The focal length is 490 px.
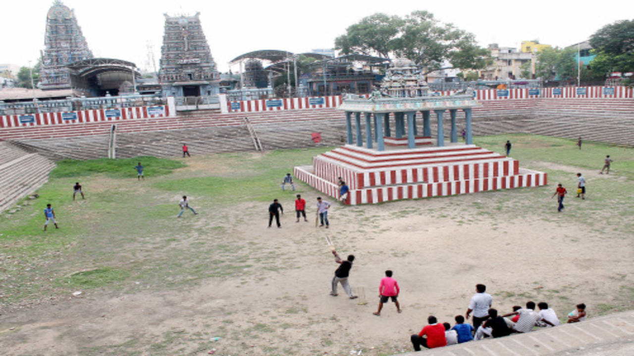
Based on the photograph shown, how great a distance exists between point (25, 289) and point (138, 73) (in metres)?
66.5

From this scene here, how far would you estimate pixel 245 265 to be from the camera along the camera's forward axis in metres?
12.5

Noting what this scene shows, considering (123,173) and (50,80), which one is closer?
(123,173)

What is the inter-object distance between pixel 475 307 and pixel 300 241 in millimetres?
6895

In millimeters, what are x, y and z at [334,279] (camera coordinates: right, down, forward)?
(358, 2120, 10266)

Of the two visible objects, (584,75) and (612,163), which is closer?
(612,163)

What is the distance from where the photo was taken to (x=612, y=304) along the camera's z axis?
9430 mm

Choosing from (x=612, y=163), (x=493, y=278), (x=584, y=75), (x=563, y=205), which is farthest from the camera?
(x=584, y=75)

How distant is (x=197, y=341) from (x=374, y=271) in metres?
4.76

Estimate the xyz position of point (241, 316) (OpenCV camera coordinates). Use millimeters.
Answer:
(-1469, 2702, 9539)

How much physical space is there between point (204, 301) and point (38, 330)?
3.05 m

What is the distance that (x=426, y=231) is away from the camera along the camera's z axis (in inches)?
587

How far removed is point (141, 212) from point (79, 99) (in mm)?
29788

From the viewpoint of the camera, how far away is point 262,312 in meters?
9.70

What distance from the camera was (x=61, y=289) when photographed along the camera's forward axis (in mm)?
11055

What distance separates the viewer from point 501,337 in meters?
7.70

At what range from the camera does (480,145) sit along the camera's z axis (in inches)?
1346

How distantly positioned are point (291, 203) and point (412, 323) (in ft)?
35.5

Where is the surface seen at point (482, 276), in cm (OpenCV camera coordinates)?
(376, 223, 1112)

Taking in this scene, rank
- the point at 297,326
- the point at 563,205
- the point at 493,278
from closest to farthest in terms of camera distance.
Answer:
the point at 297,326 → the point at 493,278 → the point at 563,205

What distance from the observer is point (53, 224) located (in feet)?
55.0

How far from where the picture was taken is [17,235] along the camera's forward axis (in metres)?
15.4

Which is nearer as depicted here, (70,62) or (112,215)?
(112,215)
